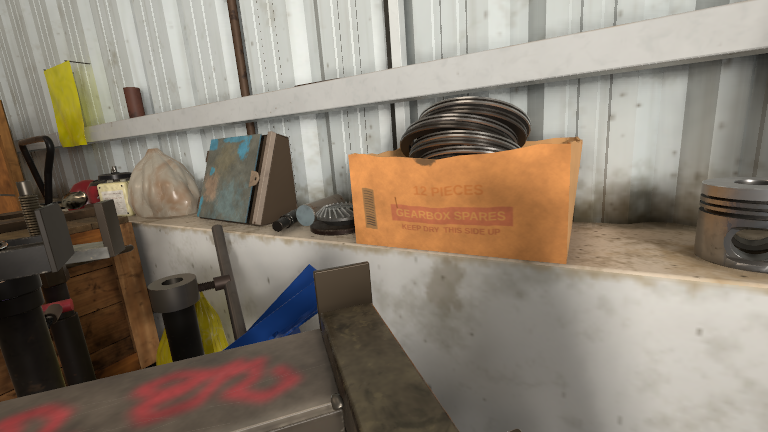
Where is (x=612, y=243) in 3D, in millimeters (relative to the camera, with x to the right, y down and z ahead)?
(361, 43, 548)

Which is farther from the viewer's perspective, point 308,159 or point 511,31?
point 308,159

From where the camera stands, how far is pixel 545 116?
0.67m

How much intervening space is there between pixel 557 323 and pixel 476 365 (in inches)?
6.15

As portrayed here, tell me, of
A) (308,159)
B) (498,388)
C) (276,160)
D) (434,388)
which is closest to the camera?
(498,388)

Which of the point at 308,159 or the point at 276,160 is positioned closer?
the point at 276,160

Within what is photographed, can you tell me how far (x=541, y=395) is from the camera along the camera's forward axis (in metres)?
0.53

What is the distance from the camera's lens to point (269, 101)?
934 mm

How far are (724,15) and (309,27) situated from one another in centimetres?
83.4

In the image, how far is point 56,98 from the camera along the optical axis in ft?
4.95

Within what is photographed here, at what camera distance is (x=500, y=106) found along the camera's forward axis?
1.787 feet

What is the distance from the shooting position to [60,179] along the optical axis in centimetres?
187.5

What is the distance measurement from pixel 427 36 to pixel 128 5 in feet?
4.03

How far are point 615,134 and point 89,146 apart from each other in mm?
2118

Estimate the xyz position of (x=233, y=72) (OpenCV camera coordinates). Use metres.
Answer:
(-0.468, -0.446, 1.079)

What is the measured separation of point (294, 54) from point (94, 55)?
3.677 feet

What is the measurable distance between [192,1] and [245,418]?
4.172ft

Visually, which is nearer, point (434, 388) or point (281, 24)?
point (434, 388)

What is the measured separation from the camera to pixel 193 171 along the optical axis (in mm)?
1271

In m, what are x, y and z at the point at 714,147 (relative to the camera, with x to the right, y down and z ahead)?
(0.537, -0.111, 0.564)

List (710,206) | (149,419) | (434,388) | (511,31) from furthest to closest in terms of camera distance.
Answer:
(511,31) → (434,388) → (710,206) → (149,419)

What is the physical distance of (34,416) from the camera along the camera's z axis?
260mm

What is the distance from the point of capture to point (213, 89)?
112.1cm
